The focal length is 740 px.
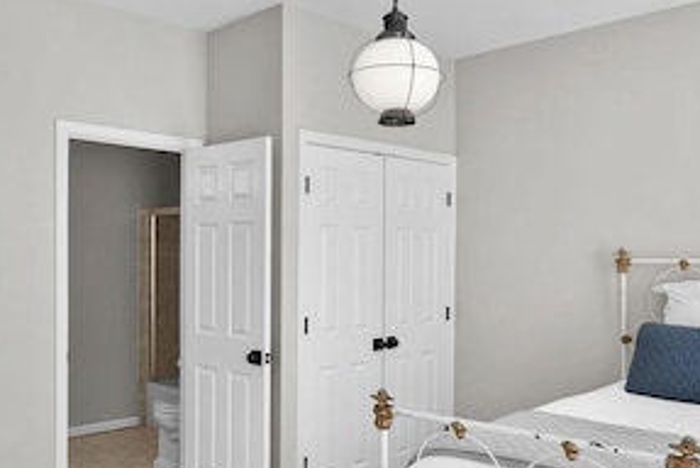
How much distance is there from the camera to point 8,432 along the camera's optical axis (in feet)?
11.7

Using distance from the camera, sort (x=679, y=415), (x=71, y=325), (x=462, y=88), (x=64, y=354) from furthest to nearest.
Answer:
(x=71, y=325) → (x=462, y=88) → (x=64, y=354) → (x=679, y=415)

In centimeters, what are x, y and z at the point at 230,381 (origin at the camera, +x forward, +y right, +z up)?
(395, -63, -79)

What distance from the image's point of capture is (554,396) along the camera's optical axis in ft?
14.1

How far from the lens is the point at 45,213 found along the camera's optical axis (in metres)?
3.75

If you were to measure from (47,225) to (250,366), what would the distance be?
48.3 inches

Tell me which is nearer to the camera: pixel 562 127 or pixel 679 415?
pixel 679 415

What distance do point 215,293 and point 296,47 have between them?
4.55 feet

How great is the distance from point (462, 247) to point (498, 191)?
456mm

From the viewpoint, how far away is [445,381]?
4786mm

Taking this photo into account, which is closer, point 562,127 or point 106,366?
point 562,127

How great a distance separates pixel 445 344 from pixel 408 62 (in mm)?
2790

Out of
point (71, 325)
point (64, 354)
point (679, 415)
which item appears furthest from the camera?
point (71, 325)

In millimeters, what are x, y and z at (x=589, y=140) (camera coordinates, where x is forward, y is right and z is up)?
(4195, 1366, 529)

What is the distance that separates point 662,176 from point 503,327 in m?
1.32

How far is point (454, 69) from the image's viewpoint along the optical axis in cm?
492

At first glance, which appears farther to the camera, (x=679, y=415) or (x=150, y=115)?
(x=150, y=115)

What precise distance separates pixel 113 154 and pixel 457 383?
331 centimetres

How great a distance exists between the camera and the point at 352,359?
13.7 feet

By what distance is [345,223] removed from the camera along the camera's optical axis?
13.6 ft

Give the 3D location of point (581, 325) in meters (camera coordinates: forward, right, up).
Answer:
(4.17, 1.33, -0.53)

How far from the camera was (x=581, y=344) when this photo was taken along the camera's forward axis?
4164 millimetres

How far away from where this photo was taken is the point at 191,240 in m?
4.27
